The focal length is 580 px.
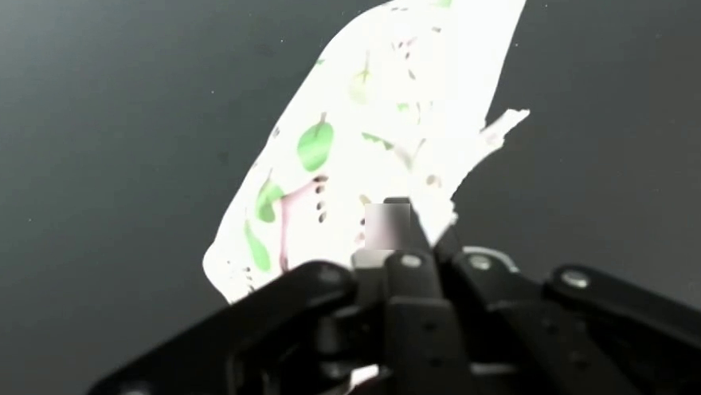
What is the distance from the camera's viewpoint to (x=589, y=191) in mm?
478

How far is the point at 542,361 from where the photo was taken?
0.307 feet

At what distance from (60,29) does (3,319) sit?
0.24m

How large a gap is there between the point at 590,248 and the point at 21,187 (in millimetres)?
457

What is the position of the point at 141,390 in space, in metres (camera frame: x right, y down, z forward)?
(-0.032, 0.029, 0.087)

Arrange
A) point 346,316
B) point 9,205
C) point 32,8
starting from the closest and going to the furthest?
1. point 346,316
2. point 32,8
3. point 9,205

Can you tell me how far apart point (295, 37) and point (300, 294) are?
1.132ft

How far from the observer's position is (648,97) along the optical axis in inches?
18.19

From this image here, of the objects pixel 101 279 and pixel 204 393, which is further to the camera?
pixel 101 279

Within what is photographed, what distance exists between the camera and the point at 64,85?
426 mm

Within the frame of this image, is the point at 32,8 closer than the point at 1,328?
Yes

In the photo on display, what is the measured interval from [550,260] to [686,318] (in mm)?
390

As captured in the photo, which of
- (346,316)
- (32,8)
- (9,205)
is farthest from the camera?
(9,205)

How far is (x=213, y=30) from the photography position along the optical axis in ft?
1.39

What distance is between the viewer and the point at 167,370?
9.1cm

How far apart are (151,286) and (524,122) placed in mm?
324

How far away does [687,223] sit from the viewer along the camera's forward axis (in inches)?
19.35

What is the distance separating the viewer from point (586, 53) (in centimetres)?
44.9

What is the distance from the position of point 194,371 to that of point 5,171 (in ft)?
1.41

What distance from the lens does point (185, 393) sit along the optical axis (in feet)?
0.29

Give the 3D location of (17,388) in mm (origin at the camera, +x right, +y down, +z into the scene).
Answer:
(-286, 163, 489)

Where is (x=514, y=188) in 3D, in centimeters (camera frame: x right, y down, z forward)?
(12.8, -0.7, 47.3)
